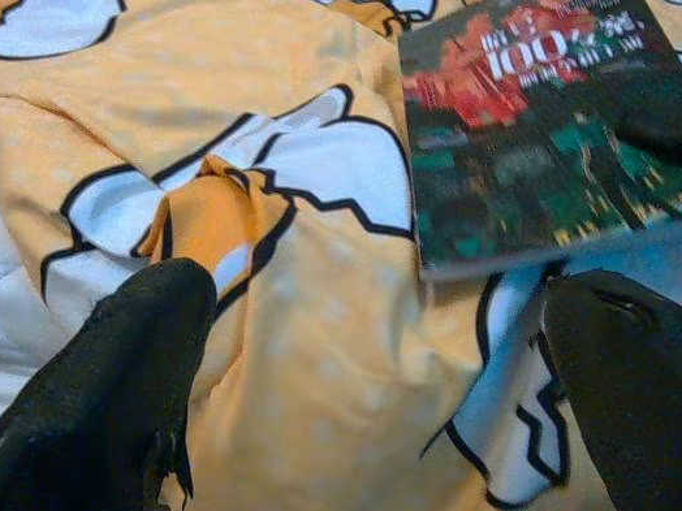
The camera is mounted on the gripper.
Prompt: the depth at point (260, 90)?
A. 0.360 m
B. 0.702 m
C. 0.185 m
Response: A

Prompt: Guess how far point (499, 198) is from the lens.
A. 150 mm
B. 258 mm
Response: B

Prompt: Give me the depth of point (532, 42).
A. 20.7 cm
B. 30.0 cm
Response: B

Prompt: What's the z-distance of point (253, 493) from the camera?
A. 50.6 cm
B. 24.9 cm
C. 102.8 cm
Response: B

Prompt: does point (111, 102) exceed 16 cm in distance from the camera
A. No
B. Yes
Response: B

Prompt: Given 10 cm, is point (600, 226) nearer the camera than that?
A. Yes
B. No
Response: B

